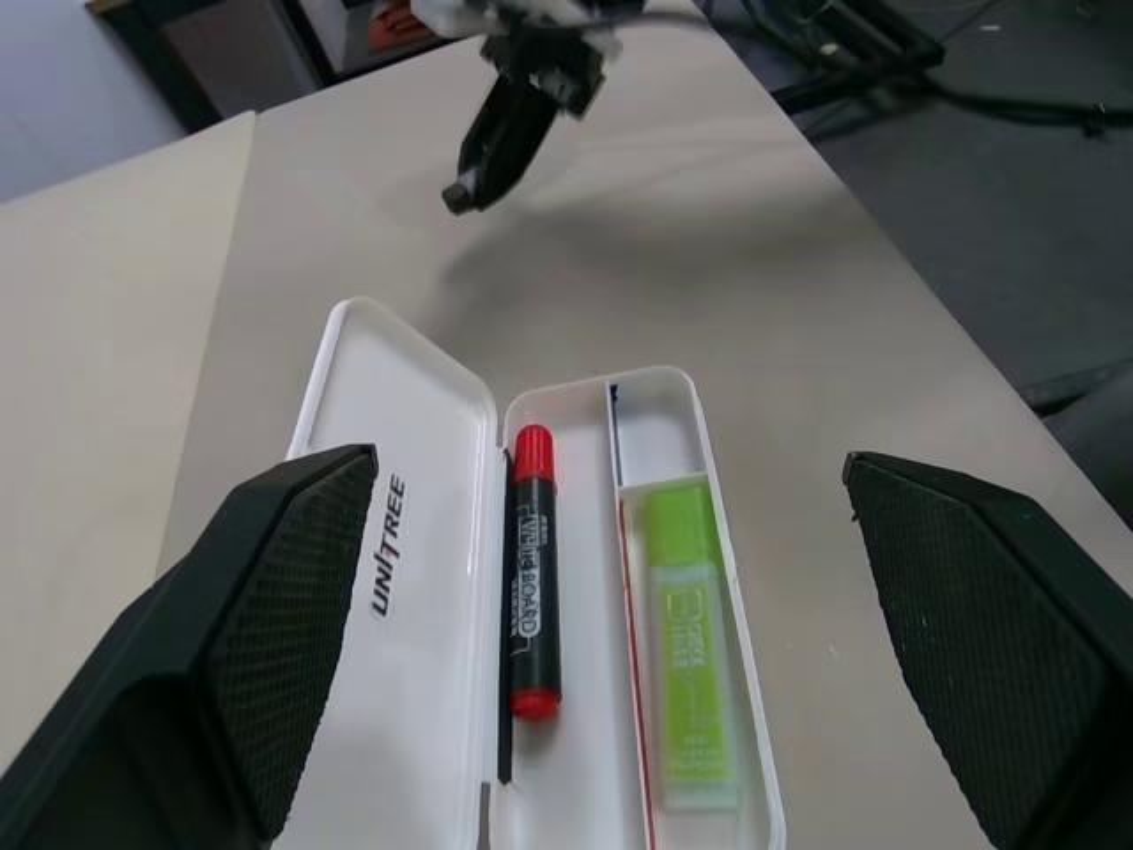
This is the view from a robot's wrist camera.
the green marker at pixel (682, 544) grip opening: 2.3 cm
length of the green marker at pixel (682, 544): 10.9 cm
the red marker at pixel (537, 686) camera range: 22.3 cm
